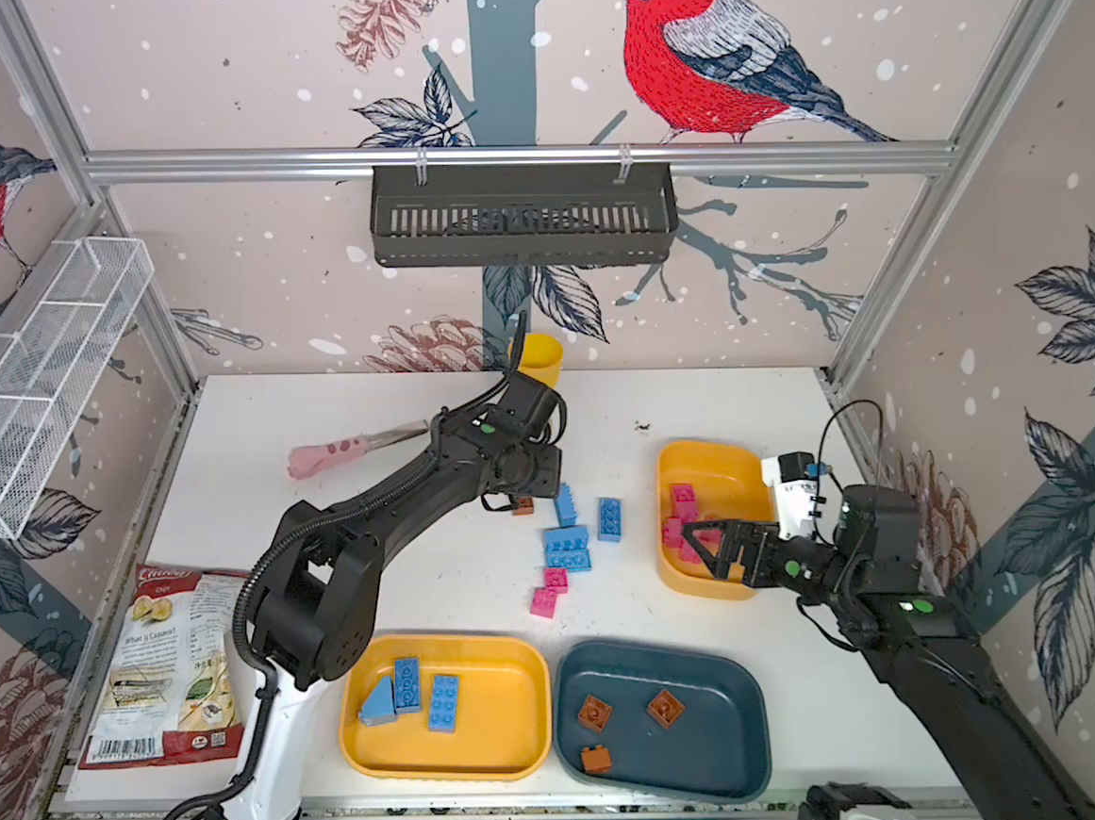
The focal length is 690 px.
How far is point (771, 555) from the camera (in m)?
0.719
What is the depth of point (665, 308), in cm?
119.7
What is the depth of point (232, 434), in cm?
118.0
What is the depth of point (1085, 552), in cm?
75.8
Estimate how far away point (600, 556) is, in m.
0.999
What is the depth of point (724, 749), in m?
0.822
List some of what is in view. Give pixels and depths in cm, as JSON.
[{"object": "brown lego brick", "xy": [665, 707], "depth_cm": 84.5}, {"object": "blue lego brick long", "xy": [407, 696], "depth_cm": 85.2}, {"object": "blue lego brick flat", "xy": [444, 695], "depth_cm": 86.1}, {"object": "blue lego brick slanted", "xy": [379, 707], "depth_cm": 83.8}, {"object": "black hanging basket", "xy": [465, 221], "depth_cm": 109.4}, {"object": "dark teal tray", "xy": [720, 746], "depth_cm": 81.9}]
